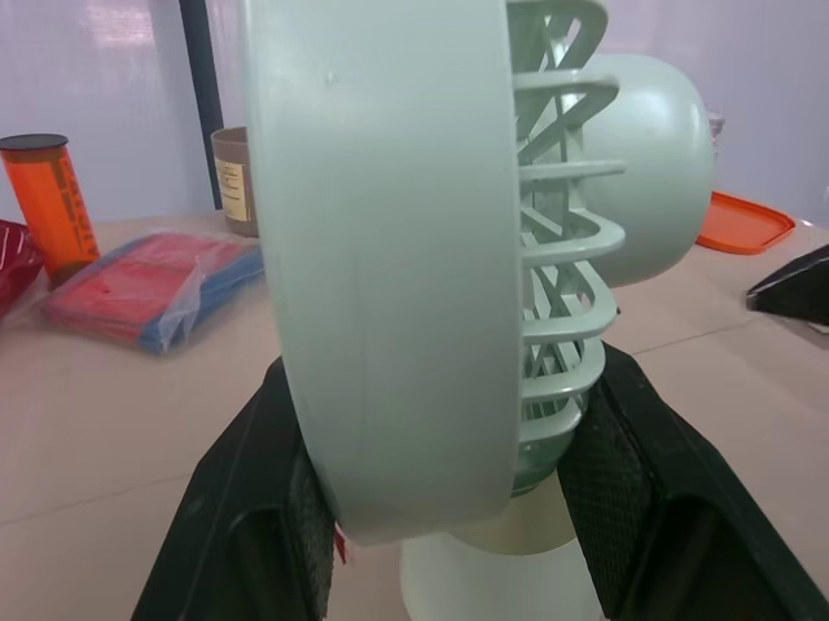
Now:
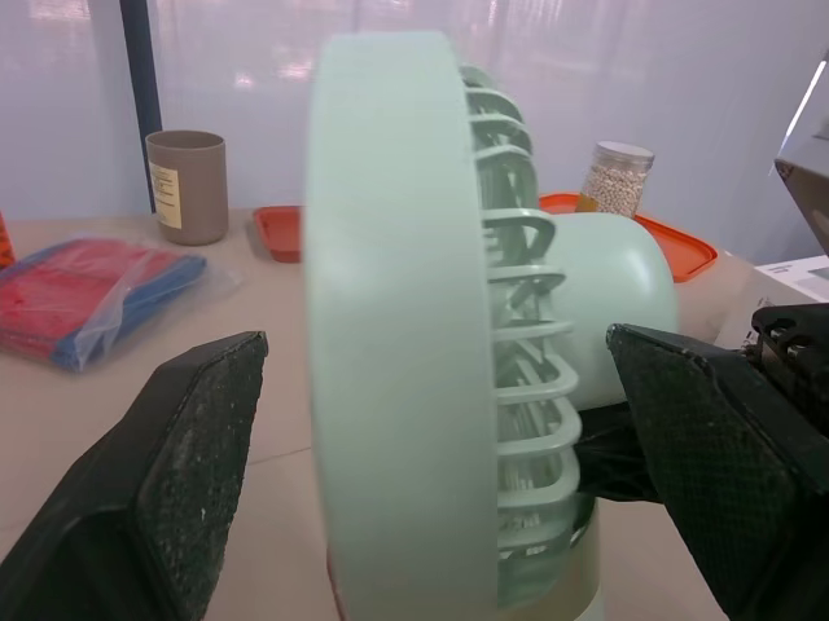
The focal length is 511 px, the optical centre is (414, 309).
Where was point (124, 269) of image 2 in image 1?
[198, 259]
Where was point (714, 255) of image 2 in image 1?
[791, 225]
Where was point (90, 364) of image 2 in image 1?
[172, 347]
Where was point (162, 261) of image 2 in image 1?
[232, 251]
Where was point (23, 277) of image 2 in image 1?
[108, 270]
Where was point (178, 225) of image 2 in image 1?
[243, 218]
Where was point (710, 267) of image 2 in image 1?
[785, 238]
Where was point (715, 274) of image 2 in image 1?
[789, 245]
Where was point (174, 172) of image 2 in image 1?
[238, 166]
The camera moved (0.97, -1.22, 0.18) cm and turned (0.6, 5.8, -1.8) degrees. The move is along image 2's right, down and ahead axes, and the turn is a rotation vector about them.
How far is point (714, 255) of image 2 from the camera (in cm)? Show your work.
Match in image 1: (791, 225)
Lens distortion: small
Corrected for the turn = (791, 225) rotated by (-0.6, -5.8, 1.8) degrees = (718, 246)
Shift in y = 246 − 255 = -9 px, too small to triangulate
Depth by eye ≈ 64.6 cm
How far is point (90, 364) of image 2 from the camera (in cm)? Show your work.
Match in image 1: (172, 347)
Lens distortion: small
Corrected for the turn = (172, 347) rotated by (-0.6, -5.8, 1.8) degrees = (104, 346)
Shift in y = 346 − 364 = -18 px
Pixels from centre = 346 − 309 = 37 px
Depth = (focal length × move down − pixels from centre × move ahead) ÷ shift = (511 × (-1.22) − 37 × 0.18) ÷ (-18) = (-623.42 − 6.66) ÷ (-18) = -630.08 ÷ (-18) = 35.0 cm
